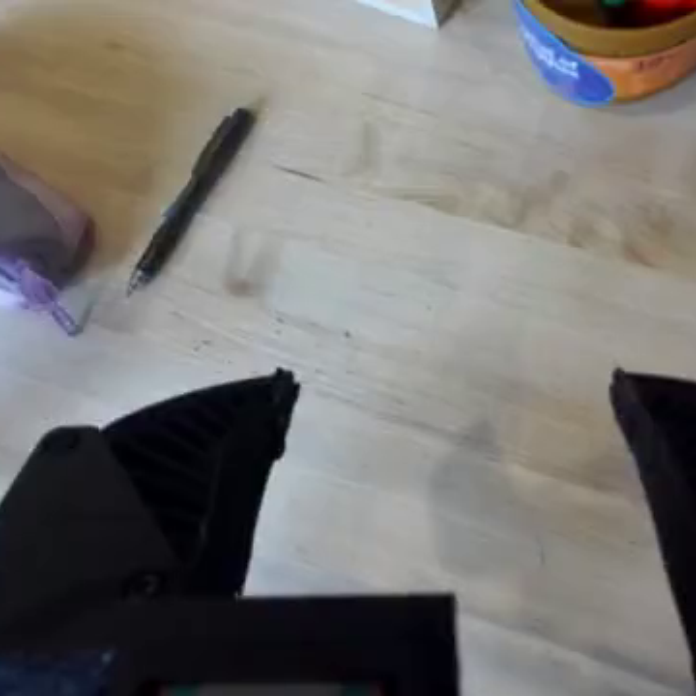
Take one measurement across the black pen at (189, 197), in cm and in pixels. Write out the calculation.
Physical size ≈ 14.6 cm
Edge pixels: (128, 294), (246, 110)
Size in pixels = √((246 − 128)² + (294 − 110)²) = 219 px
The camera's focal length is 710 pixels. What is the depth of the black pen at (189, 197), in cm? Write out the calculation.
Depth = focal length × physical size ÷ size in pixels = 710 × 14.6 ÷ 219 = 47.3 cm
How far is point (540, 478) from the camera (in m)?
0.409
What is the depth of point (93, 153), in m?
0.493
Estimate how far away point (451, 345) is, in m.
0.432
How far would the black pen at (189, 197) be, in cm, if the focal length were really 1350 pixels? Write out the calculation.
Depth = focal length × physical size ÷ size in pixels = 1350 × 14.6 ÷ 219 = 90.0 cm
